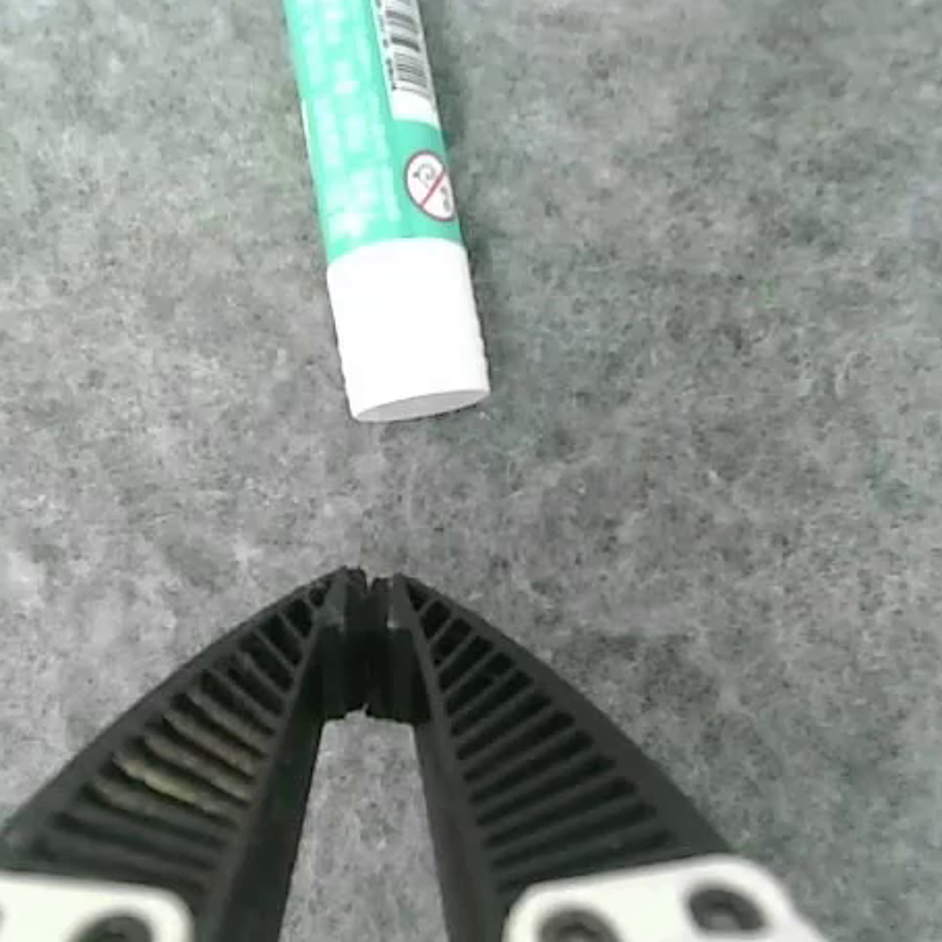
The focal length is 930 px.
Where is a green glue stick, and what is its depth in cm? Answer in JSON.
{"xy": [379, 179], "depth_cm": 12.5}
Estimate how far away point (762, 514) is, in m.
0.137
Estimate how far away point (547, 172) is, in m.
0.145
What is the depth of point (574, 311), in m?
0.142
